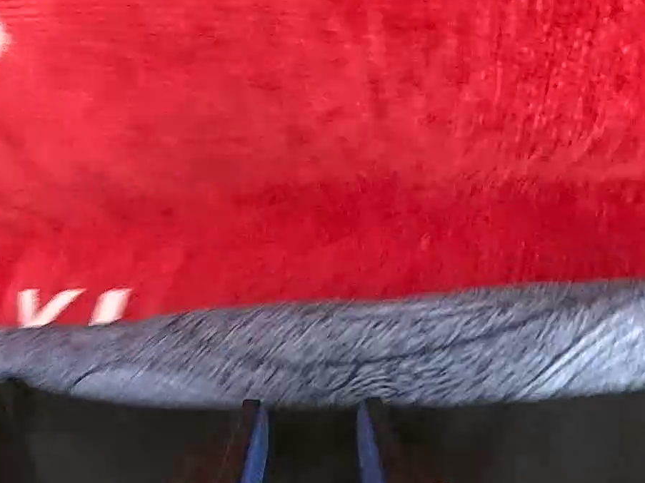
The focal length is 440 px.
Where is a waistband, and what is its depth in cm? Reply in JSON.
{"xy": [393, 345], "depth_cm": 12.1}
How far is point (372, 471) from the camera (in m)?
0.094
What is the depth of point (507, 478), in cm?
10.4
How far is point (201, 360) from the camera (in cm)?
13.2
